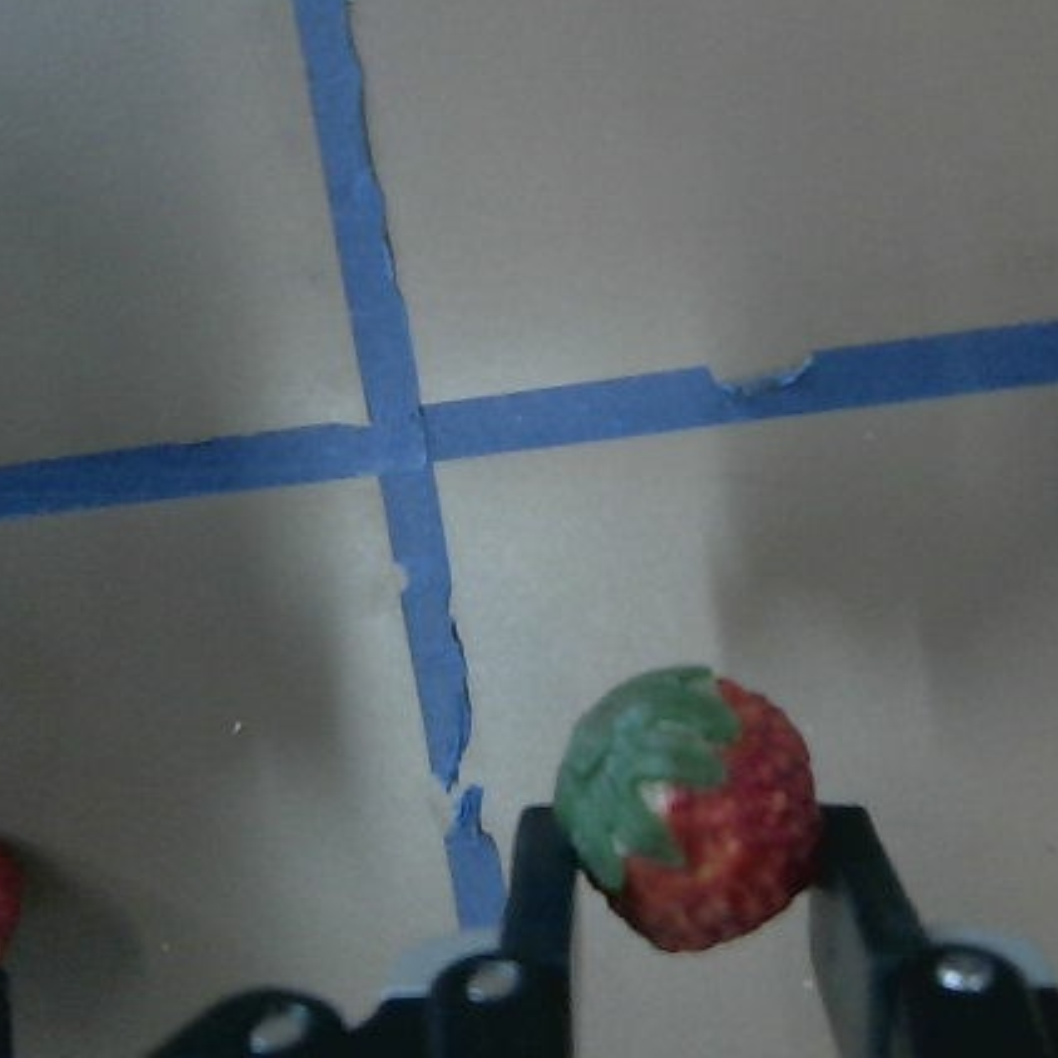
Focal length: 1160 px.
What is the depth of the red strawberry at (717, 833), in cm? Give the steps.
Physical size ≈ 3.2 cm
Endpoints: (606, 698), (778, 908)
Apparent size = √((778 − 606)² + (908 − 698)²) = 271 px
Distance from the camera = focal length × physical size ÷ apparent size = 1160 × 3.2 ÷ 271 = 13.7 cm
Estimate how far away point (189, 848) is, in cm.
21.8
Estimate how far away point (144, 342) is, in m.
0.203
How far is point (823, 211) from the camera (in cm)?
17.9
